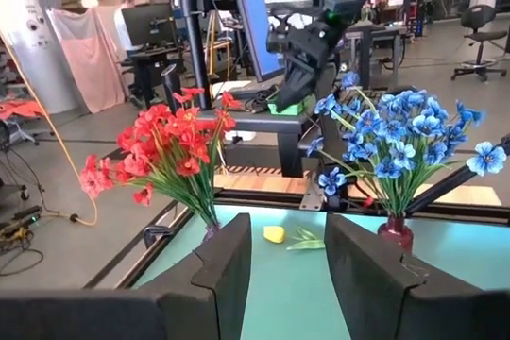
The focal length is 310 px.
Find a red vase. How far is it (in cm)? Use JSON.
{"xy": [394, 231], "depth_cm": 50.9}
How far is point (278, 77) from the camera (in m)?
1.223
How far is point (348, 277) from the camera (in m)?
0.084
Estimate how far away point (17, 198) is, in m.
2.894
